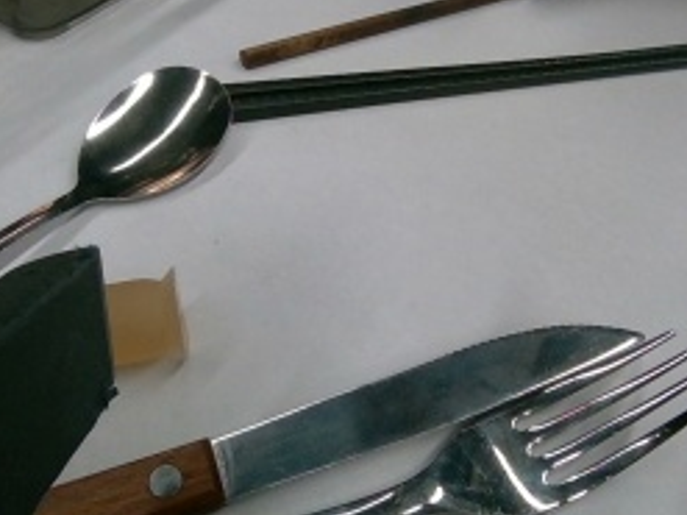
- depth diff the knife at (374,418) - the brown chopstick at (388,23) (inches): -4.0
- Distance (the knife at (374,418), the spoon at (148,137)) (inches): 3.9
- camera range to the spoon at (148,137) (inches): 6.7
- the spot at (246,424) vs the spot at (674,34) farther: spot at (674,34)
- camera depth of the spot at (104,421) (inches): 5.1
